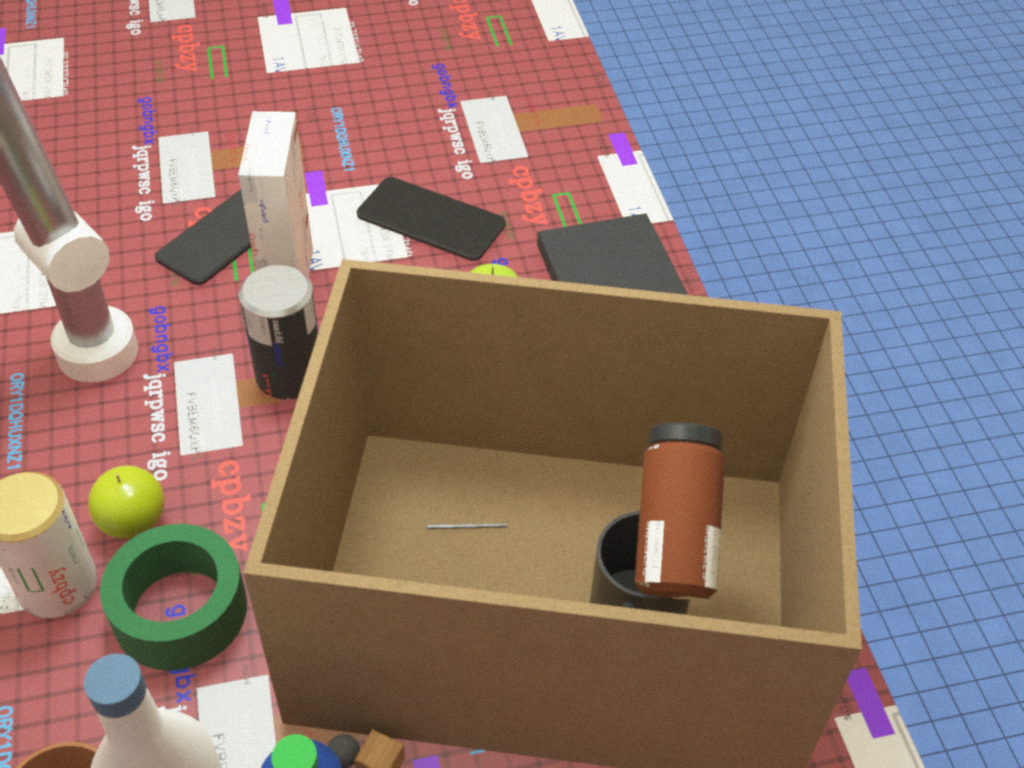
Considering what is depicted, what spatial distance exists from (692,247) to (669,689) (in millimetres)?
1613

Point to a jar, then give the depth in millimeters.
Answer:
(681,512), 922 millimeters

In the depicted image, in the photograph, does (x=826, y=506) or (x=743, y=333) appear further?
(x=743, y=333)

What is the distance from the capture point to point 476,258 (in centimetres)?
133.0

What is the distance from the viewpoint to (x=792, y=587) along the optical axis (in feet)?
3.337

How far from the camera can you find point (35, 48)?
61.64 inches

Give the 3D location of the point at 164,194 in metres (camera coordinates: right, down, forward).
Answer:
(-0.385, -0.210, 1.392)

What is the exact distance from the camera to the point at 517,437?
114.7cm

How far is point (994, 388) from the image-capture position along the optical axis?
85.61 inches

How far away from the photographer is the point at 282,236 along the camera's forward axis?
1200mm

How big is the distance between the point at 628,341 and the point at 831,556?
0.836 feet

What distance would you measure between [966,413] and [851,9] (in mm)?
1222

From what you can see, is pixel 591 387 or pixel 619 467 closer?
pixel 591 387

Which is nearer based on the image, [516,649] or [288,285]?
[516,649]

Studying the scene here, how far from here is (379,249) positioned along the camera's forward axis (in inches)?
52.84

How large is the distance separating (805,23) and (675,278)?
5.996ft

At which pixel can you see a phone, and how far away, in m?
(208,243), 1.330 m

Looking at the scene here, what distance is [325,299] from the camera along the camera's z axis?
1.292 meters

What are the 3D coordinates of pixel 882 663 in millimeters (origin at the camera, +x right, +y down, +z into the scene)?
(538, 406, 1823)
